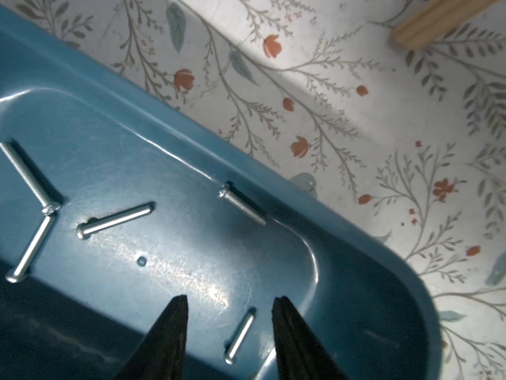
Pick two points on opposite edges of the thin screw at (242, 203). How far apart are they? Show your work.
Actual size: about 3.1 cm
Edge pixels: (220, 188), (263, 217)
Size in the image = sqrt((263 - 220)^2 + (217 - 188)^2) = 52 px
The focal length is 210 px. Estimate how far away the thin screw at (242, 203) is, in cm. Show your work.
Depth = focal length * actual size / size in the image = 210 * 3.1 / 52 = 12.5 cm
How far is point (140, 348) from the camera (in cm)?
6.1
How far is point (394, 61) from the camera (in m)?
0.125
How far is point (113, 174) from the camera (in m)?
0.124
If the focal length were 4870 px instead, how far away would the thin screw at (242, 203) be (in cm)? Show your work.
Depth = focal length * actual size / size in the image = 4870 * 3.1 / 52 = 290.3 cm
